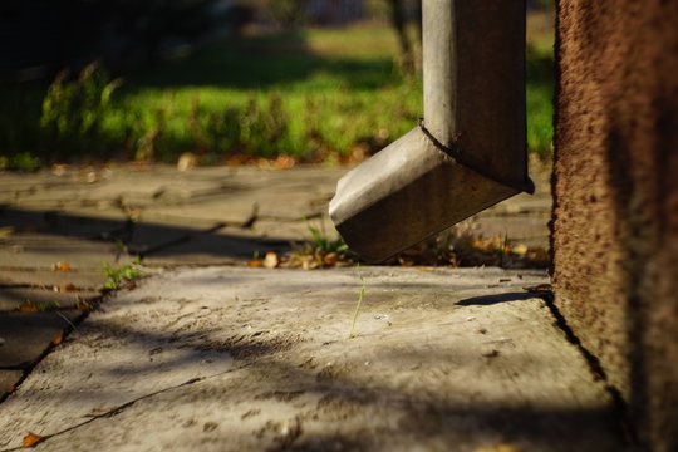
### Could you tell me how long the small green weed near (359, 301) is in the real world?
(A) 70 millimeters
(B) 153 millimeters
(A) 70 millimeters

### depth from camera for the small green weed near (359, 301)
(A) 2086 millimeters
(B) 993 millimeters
(B) 993 millimeters

